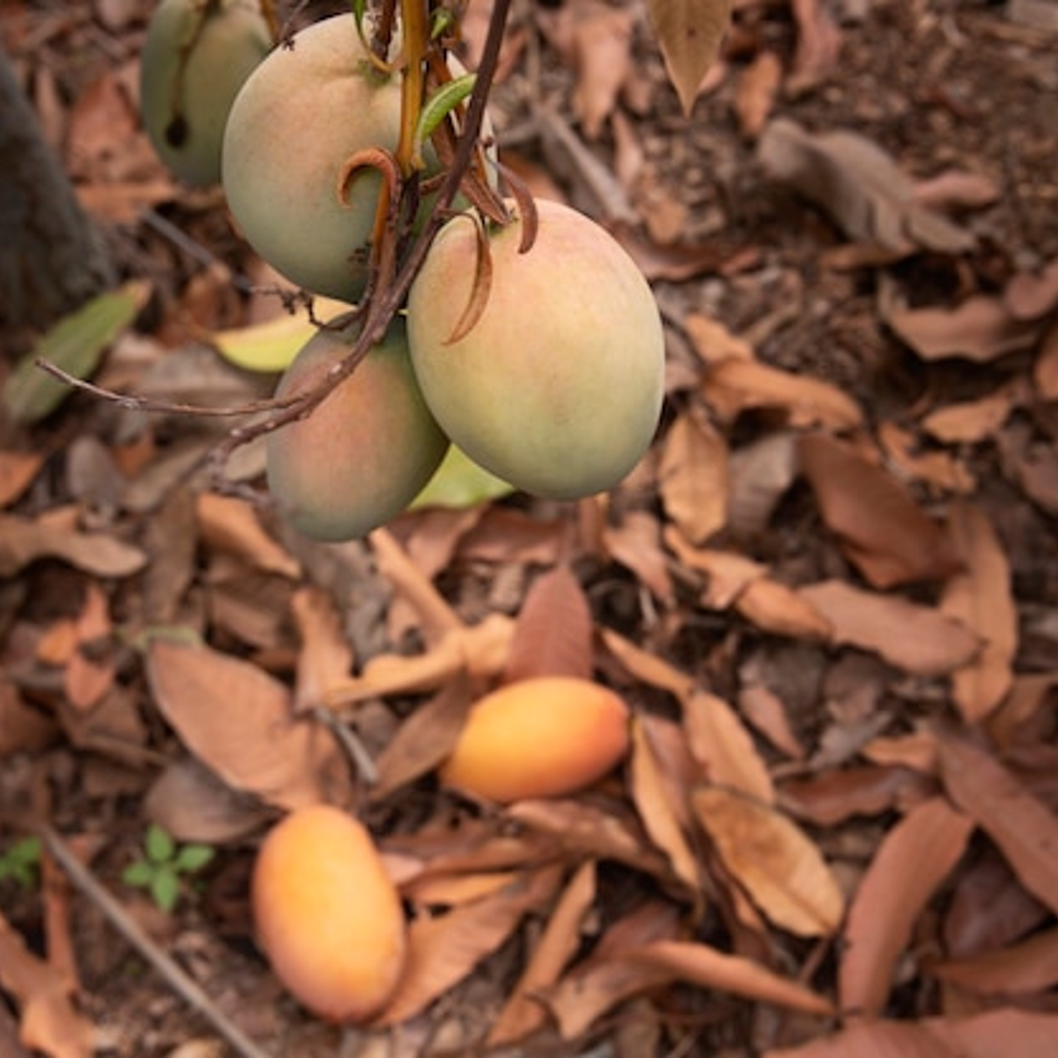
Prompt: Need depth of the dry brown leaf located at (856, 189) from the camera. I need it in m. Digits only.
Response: 1.300

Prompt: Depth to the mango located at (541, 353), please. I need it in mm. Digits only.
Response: 674

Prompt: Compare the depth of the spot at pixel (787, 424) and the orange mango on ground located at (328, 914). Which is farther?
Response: spot at pixel (787, 424)

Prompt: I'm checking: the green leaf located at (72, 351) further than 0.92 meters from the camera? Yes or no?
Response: yes

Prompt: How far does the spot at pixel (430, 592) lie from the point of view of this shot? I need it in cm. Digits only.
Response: 116.1

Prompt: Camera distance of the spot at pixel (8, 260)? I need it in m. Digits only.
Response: 1.269

